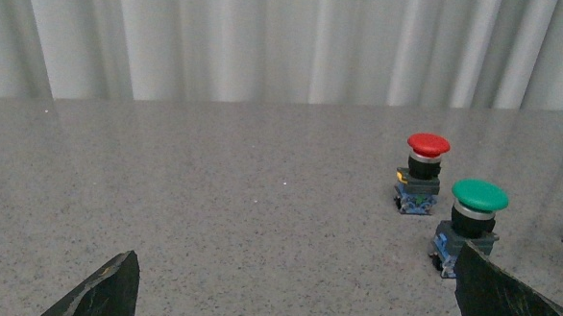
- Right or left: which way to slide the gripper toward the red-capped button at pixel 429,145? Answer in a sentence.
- Relative to the end effector, the red-capped button at pixel 429,145 falls on the right.
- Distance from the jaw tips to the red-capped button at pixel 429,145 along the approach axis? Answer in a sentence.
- Projected onto the approach axis, the distance from the fingertips to the red-capped button at pixel 429,145 comes to 24.2 cm.
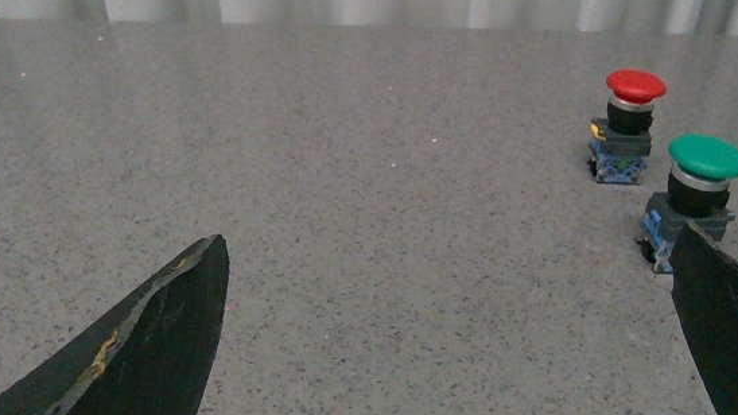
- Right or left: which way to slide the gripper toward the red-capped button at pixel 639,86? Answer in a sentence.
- Relative to the end effector, the red-capped button at pixel 639,86 falls on the right.
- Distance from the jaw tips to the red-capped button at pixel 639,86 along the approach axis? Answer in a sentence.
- Projected onto the approach axis, the distance from the fingertips to the red-capped button at pixel 639,86 comes to 24.2 cm.
